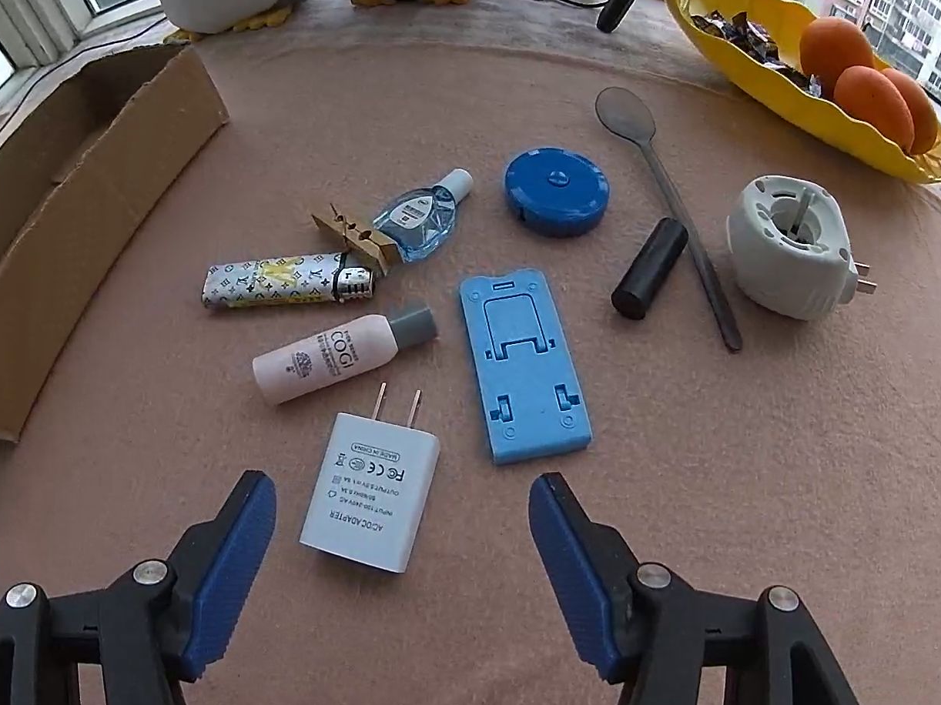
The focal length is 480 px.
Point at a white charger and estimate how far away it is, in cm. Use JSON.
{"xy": [374, 479], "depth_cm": 14.8}
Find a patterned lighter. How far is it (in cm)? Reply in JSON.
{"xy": [323, 275], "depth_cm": 20.0}
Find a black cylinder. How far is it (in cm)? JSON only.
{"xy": [652, 264], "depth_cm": 17.5}
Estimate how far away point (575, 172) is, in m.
0.202
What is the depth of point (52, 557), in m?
0.171
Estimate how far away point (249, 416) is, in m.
0.188
